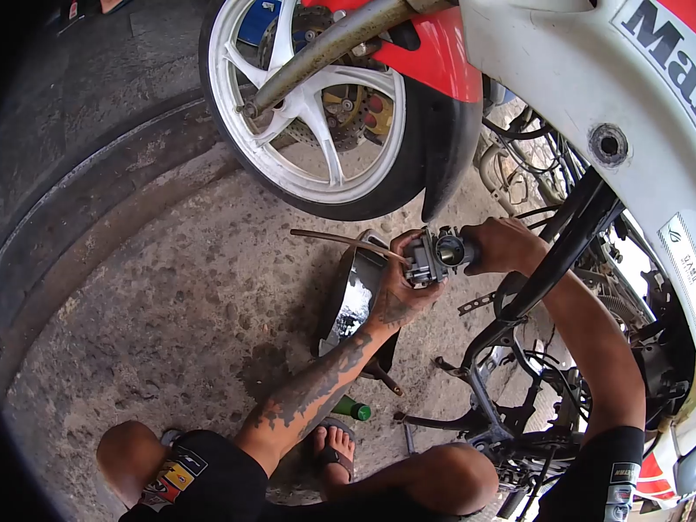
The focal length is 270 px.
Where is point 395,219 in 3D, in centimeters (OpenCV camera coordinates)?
(14.2, -12.6, 79.4)

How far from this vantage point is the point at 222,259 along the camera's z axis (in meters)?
0.549

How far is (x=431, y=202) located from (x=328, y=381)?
26.9 centimetres

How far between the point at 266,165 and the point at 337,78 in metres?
0.303

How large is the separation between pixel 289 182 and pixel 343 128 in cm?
17.5

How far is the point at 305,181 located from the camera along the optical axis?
0.547 metres

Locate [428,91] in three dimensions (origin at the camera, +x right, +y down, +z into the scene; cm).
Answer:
(7.8, -17.6, 22.8)

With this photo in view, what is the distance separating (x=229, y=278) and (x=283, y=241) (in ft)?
0.519

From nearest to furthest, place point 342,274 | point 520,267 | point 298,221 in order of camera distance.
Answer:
1. point 520,267
2. point 342,274
3. point 298,221

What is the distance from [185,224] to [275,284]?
0.828ft

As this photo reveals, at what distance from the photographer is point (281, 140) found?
0.706m

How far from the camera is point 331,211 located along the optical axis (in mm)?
520

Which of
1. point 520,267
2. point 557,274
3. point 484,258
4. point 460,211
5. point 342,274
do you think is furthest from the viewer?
point 460,211

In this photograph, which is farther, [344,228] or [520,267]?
[344,228]

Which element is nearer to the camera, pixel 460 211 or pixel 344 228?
pixel 344 228

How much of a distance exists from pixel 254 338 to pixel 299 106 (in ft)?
1.519

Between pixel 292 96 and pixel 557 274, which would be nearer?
pixel 557 274

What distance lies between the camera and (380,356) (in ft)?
1.905

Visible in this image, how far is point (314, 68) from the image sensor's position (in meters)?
0.242

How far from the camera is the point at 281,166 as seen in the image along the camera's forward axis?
55.9 centimetres

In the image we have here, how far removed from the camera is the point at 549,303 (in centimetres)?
25.0

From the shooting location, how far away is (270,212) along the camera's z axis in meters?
0.627

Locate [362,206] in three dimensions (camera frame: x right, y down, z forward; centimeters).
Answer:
(2.4, -9.1, 44.7)
